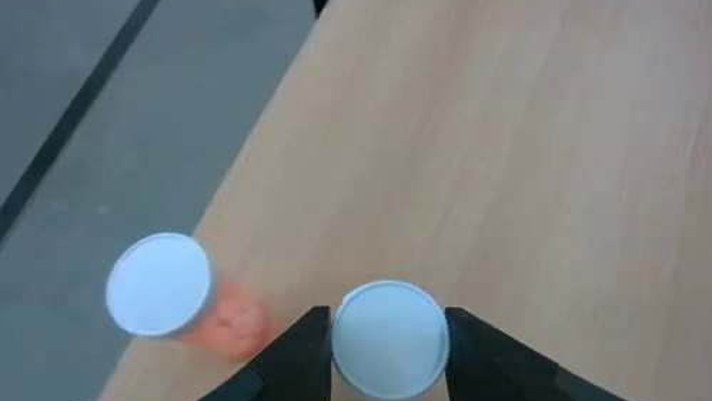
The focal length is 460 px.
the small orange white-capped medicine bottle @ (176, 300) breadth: 2cm
